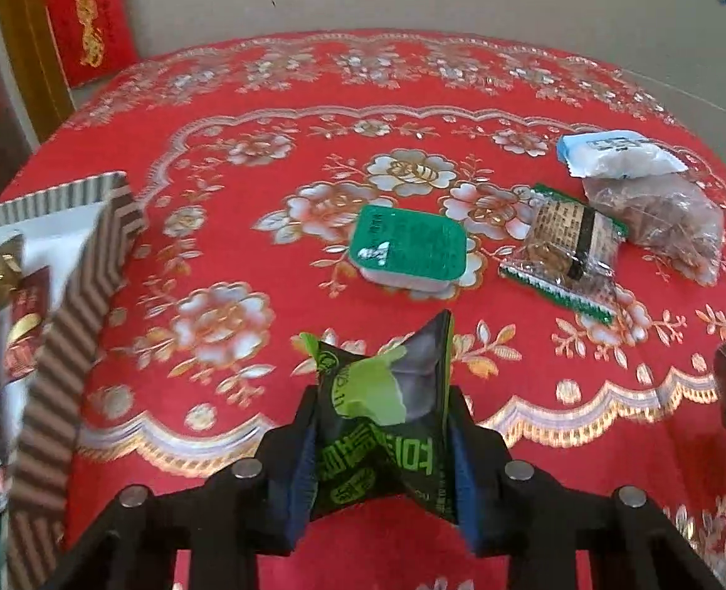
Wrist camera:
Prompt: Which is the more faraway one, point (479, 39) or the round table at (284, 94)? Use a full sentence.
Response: From the camera's viewpoint, the farther of point (479, 39) and the round table at (284, 94) is point (479, 39).

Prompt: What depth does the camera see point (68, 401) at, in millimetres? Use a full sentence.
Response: In camera coordinates, point (68, 401) has a depth of 125 mm.

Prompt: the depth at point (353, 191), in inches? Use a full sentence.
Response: In camera coordinates, point (353, 191) has a depth of 8.7 in.

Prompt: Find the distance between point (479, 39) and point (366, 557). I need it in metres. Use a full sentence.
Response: The Euclidean distance from point (479, 39) to point (366, 557) measures 0.631 m.

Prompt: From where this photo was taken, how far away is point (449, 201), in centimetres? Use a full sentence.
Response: The z-distance from the camera to point (449, 201) is 21.9 cm.

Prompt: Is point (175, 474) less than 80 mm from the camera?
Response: No

